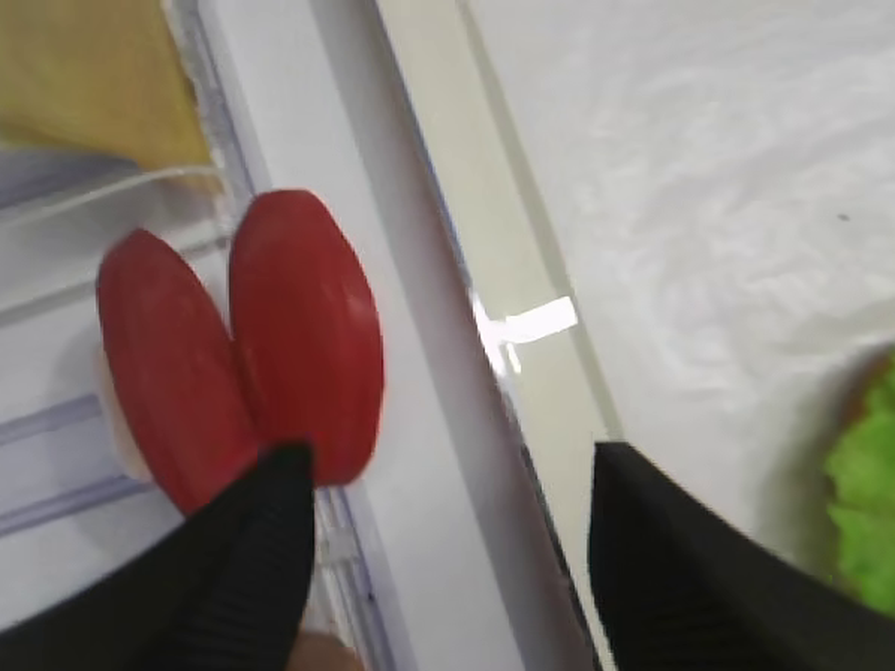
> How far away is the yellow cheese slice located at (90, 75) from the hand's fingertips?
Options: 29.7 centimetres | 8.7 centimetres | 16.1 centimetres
16.1 centimetres
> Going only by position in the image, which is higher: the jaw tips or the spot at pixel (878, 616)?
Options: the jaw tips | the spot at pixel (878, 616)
the jaw tips
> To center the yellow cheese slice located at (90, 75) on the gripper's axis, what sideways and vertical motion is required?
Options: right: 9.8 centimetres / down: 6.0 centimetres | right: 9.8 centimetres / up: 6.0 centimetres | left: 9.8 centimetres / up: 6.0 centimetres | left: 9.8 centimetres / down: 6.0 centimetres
left: 9.8 centimetres / up: 6.0 centimetres
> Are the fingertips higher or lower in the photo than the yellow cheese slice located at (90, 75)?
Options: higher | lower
lower
